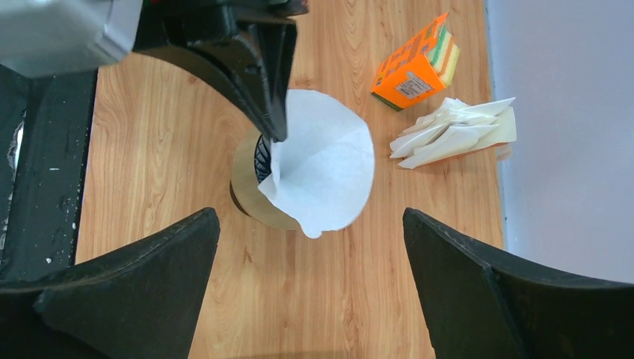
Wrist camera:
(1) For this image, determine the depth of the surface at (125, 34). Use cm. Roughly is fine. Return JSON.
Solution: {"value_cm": 9}
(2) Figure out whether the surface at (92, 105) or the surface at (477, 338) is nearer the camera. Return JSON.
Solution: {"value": "surface at (477, 338)"}
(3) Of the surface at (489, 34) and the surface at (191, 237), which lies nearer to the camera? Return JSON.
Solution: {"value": "surface at (191, 237)"}
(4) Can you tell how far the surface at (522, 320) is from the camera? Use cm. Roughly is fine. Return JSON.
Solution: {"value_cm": 7}
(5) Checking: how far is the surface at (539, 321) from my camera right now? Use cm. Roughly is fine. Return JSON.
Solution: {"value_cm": 6}
